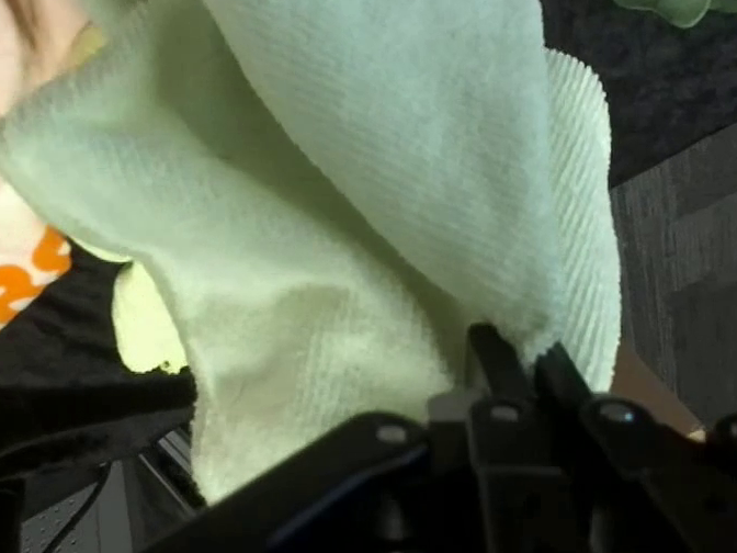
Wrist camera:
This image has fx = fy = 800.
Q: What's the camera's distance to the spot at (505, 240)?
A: It's roughly 15.8 centimetres from the lens.
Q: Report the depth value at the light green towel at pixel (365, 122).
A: Roughly 15.8 centimetres from the viewpoint.
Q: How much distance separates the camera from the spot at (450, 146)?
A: Somewhere near 16.0 centimetres.
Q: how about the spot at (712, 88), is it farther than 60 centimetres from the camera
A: No
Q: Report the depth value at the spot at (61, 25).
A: Roughly 25.1 centimetres.
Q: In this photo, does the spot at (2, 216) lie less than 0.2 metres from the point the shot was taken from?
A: No
